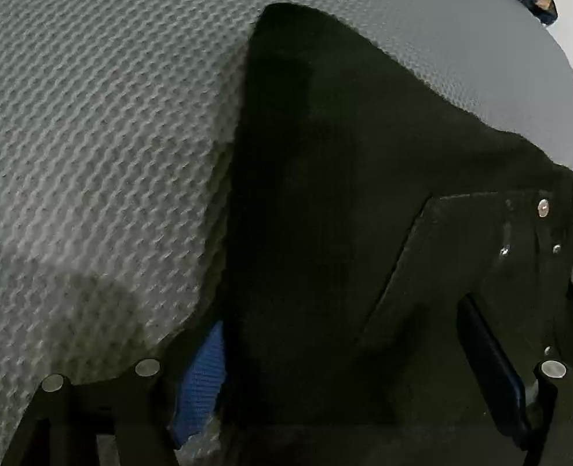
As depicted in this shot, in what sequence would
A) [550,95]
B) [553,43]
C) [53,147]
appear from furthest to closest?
1. [553,43]
2. [550,95]
3. [53,147]

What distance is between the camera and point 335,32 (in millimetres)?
153

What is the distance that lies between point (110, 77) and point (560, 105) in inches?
21.40

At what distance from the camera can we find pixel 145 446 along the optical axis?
59 millimetres

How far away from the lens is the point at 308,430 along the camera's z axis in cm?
11.9

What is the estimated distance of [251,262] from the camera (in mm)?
128

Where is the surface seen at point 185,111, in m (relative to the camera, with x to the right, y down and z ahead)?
(-0.040, -0.045, 0.127)

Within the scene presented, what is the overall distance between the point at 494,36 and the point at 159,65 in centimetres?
36.1

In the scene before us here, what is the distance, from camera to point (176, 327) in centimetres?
11.4

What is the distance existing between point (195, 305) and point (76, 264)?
0.043 metres

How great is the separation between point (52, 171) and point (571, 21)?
906 millimetres

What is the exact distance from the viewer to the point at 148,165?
0.118m

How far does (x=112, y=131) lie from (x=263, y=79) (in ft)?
0.217

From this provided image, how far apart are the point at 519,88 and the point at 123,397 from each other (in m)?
0.414

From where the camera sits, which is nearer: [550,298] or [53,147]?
[53,147]

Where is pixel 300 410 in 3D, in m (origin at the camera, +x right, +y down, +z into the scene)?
(0.003, 0.064, 0.118)

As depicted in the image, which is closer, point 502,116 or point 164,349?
point 164,349

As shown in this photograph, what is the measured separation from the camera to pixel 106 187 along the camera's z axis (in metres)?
0.110

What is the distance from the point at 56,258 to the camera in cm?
9.9

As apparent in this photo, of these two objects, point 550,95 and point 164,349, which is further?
point 550,95

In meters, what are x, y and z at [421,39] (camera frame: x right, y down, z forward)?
(0.094, -0.141, 0.219)

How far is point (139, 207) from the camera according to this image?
0.115m

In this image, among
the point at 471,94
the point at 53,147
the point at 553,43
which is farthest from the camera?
the point at 553,43
